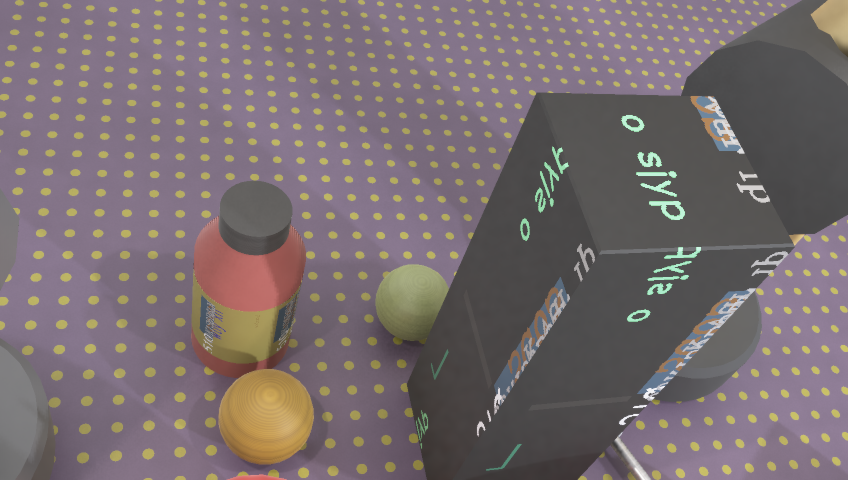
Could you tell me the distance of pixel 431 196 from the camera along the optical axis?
532mm

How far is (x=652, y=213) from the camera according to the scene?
268 millimetres

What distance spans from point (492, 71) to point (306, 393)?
30.5 cm

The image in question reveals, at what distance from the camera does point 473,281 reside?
1.157 feet

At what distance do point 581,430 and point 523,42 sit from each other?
35.6cm

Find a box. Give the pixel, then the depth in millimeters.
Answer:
(589, 283), 267 millimeters

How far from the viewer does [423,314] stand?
1.442ft

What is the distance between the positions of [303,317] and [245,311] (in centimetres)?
7.9

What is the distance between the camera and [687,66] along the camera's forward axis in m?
0.671

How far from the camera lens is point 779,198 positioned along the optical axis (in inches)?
14.10

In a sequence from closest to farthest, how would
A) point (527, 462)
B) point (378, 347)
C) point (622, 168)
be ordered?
1. point (622, 168)
2. point (527, 462)
3. point (378, 347)

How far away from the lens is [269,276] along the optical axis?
375 millimetres

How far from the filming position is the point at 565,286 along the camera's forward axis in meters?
0.275

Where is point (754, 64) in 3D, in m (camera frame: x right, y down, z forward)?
(0.128, -0.068, 0.340)

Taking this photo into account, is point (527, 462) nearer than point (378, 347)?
Yes

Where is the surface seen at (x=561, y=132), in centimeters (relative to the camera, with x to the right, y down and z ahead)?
(4.4, -3.4, 28.0)

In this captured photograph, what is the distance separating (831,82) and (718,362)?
18.6cm

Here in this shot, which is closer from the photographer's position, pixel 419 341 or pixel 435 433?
pixel 435 433
